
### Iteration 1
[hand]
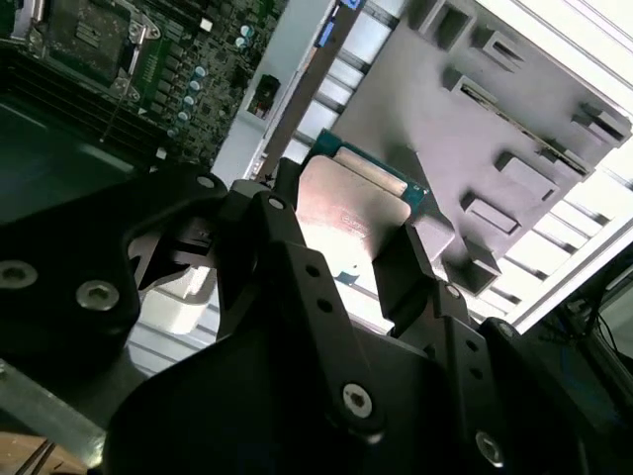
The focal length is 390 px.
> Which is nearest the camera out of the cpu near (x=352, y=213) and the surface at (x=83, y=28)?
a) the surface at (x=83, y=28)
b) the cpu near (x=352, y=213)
b
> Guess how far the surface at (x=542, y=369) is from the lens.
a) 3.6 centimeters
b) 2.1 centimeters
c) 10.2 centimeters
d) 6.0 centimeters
c
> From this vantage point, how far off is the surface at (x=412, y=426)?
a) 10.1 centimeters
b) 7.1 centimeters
b

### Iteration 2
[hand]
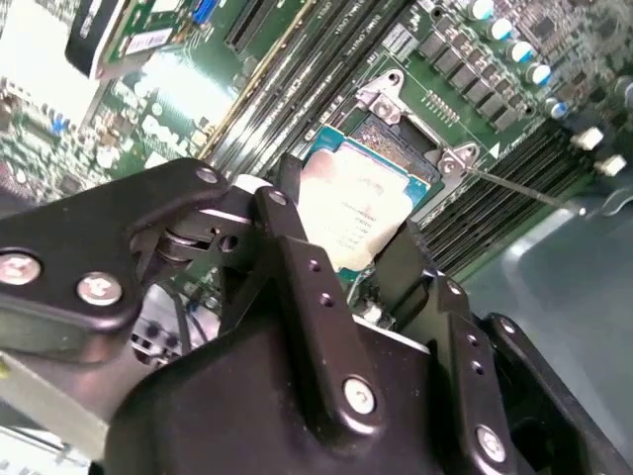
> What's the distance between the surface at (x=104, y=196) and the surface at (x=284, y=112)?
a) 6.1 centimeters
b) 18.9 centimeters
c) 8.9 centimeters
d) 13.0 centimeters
d
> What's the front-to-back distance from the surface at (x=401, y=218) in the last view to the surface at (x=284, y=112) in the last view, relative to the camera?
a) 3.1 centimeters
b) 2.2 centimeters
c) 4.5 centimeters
c

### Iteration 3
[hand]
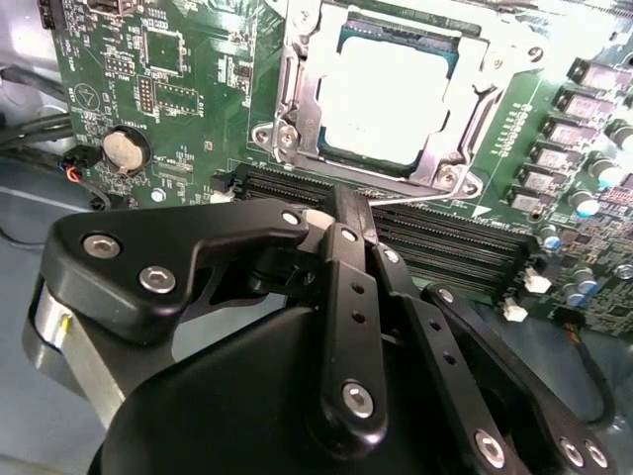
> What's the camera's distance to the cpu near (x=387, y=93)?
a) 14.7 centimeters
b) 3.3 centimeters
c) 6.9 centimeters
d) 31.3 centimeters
a
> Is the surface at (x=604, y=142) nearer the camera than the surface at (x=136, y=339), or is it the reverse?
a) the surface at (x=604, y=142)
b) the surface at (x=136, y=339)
b
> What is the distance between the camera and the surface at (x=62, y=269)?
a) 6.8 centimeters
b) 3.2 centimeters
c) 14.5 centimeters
a

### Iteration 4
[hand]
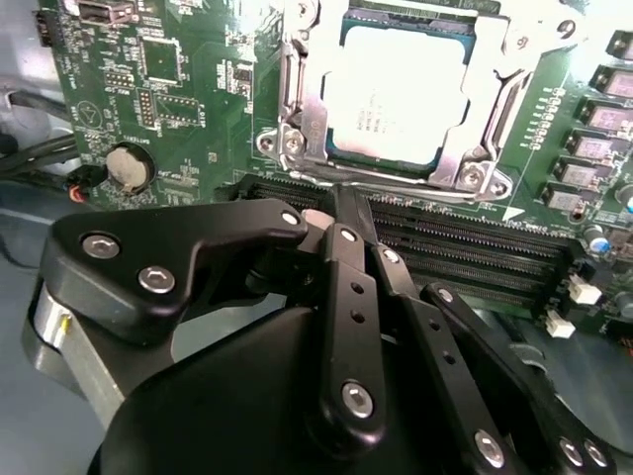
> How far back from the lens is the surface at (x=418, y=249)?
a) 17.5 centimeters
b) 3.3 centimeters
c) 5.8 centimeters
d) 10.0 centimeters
a
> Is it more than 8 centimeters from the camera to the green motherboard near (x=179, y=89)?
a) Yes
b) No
a
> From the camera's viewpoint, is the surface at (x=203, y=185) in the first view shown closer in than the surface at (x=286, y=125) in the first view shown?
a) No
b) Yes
b

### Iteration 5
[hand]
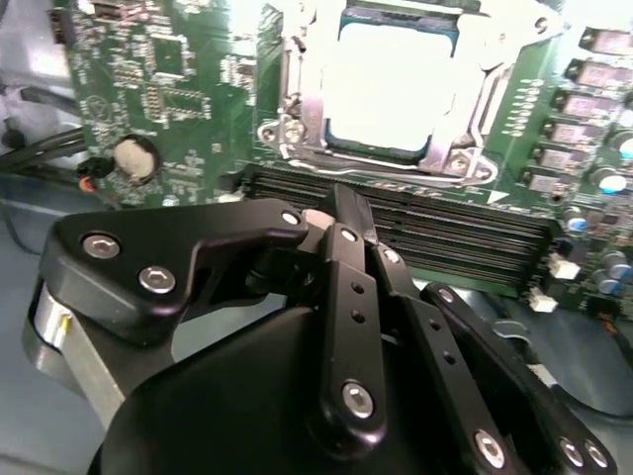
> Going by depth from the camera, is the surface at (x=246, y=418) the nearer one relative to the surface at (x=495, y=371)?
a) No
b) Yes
b
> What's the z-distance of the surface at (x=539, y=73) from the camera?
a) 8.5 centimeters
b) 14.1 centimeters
b

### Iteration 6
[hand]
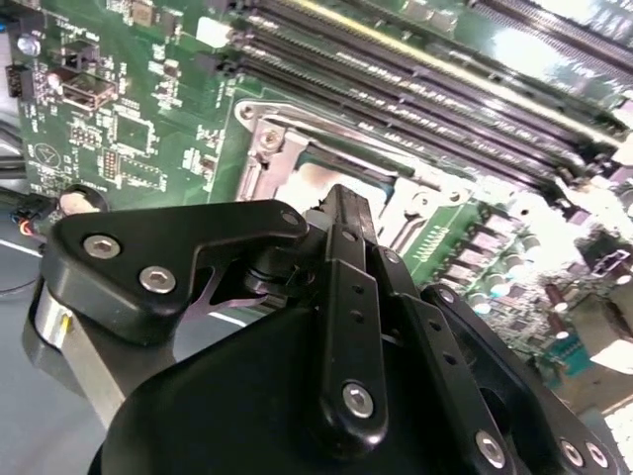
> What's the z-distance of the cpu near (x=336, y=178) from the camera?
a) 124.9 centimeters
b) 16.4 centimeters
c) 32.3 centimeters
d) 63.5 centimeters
b
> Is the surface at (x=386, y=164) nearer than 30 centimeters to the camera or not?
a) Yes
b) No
a
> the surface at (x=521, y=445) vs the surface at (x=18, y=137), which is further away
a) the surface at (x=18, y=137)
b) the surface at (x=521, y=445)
a
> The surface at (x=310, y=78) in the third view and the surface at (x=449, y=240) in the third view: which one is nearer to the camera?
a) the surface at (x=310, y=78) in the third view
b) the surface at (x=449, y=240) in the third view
a
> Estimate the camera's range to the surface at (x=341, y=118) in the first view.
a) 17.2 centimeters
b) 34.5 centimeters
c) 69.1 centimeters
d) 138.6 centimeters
b
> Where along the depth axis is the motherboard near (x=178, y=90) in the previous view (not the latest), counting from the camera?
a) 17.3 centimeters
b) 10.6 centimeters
a
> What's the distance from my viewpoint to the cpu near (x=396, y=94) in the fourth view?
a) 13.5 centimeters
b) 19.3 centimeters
a
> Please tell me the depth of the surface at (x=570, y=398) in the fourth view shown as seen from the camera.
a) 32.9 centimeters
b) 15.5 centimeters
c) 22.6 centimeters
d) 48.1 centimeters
b
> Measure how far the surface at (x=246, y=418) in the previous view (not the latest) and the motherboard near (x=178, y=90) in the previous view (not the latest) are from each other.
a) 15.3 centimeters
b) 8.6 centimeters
a
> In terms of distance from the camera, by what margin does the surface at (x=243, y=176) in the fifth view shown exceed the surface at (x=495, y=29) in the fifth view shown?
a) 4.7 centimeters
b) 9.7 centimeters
a
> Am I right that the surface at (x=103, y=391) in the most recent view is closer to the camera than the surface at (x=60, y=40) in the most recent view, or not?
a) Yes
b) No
a
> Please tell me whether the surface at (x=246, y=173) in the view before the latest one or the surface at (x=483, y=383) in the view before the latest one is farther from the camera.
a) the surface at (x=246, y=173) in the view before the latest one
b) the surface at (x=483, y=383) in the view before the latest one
a
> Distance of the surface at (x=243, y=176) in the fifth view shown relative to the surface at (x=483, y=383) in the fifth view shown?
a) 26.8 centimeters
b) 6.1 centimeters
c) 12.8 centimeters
c
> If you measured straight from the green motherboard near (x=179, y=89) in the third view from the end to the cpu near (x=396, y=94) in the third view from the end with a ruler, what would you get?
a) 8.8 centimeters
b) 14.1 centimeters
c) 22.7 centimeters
a
